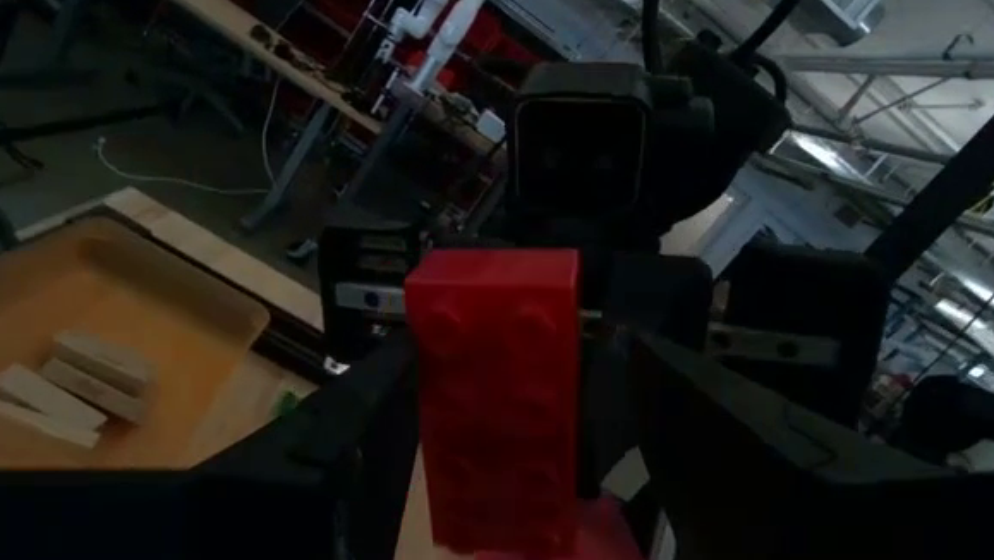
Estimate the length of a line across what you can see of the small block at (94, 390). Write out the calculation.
Real size ≈ 7.9 cm
Edge pixels: (43, 366), (144, 415)
Size in the image = √((144 − 43)² + (415 − 366)²) = 112 px
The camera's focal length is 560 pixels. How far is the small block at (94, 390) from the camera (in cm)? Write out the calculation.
Depth = focal length × real size ÷ size in the image = 560 × 7.9 ÷ 112 = 39.5 cm
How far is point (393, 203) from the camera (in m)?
3.129
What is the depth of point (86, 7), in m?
2.787
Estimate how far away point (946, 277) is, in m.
4.313
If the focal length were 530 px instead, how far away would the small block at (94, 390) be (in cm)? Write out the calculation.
Depth = focal length × real size ÷ size in the image = 530 × 7.9 ÷ 112 = 37.4 cm
